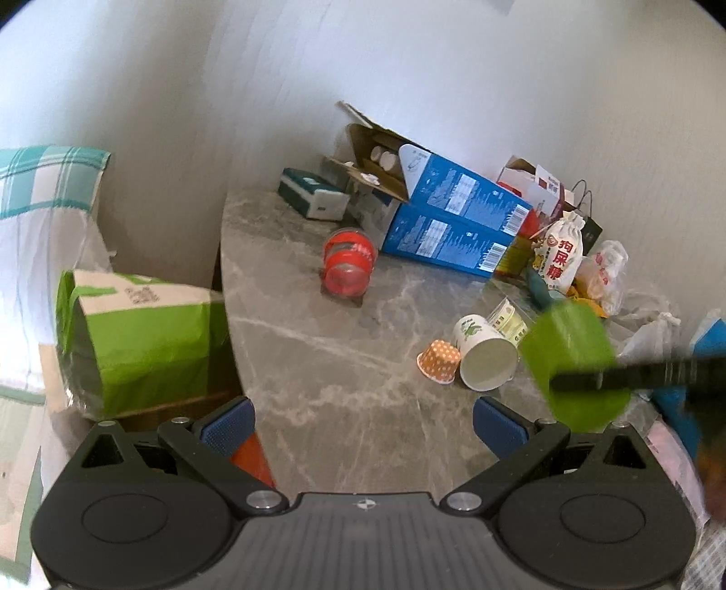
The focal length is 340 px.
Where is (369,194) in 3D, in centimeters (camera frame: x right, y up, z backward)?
(1.2, 25.4, -64.3)

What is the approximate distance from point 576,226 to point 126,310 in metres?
0.858

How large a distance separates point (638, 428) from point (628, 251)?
27.73 inches

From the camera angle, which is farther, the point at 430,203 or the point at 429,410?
the point at 430,203

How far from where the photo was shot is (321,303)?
0.403 meters

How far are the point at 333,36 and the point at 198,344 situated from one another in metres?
0.646

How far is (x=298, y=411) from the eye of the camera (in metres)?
0.264

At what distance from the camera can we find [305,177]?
2.116 feet

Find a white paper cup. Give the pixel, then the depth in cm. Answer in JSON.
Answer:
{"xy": [486, 359], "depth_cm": 36.0}

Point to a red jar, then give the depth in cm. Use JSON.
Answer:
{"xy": [348, 263], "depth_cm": 40.4}

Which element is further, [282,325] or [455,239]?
[455,239]

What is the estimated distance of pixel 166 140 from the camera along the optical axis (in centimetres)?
52.8

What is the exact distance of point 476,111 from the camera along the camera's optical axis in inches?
28.97

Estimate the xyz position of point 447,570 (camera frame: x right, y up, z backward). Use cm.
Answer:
(1.3, -3.9, -4.1)

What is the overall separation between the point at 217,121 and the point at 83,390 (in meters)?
0.550

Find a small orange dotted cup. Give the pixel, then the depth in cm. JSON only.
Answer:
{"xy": [439, 361], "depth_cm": 35.5}

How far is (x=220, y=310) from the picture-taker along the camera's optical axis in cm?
45.7

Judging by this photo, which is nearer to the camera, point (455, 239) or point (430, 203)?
point (430, 203)

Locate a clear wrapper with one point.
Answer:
(508,318)

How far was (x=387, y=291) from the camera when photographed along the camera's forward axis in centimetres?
49.6

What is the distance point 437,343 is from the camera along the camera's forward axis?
37.3 cm
